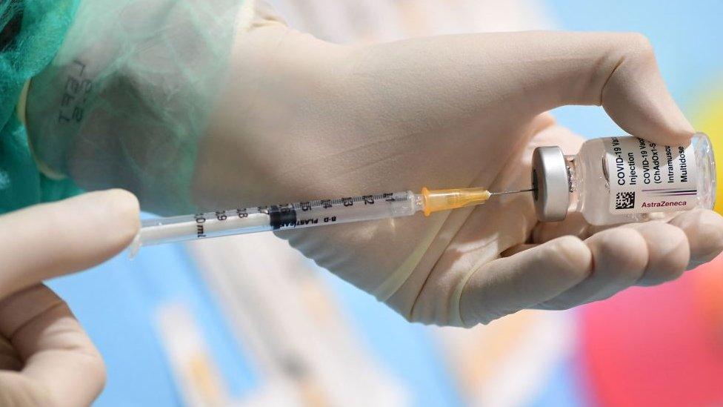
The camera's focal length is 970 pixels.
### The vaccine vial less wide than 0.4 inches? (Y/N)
N

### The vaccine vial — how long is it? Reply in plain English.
Maybe 1.8 inches.

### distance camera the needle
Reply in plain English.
I'd estimate 10.1 inches.

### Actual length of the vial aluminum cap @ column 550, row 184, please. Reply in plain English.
It comes to about 0.7 inches.

